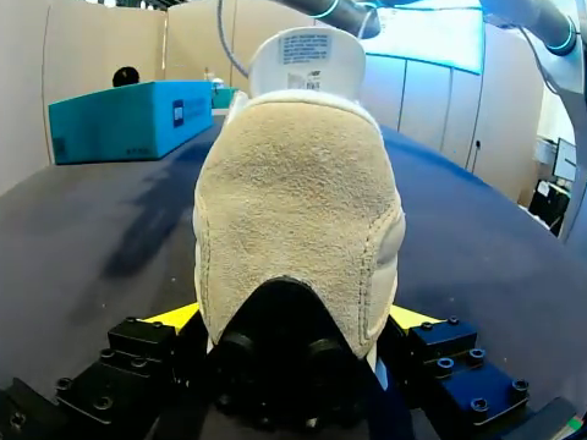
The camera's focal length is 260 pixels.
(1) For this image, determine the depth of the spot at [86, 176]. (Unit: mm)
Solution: 330
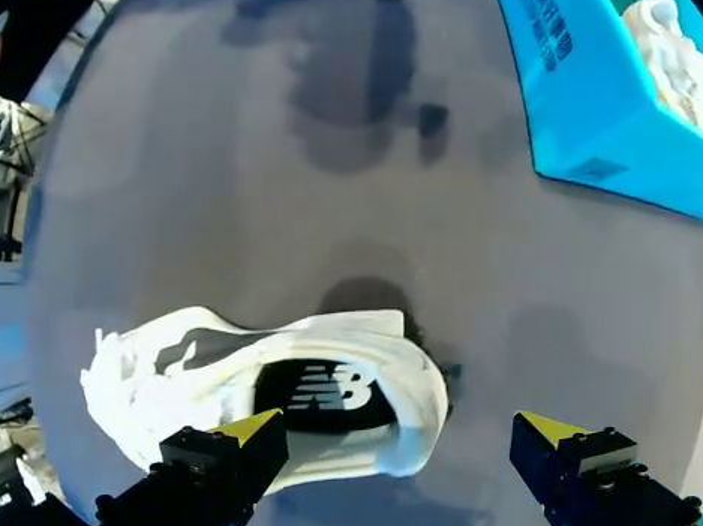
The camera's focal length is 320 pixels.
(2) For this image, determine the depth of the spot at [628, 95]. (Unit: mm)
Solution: 108
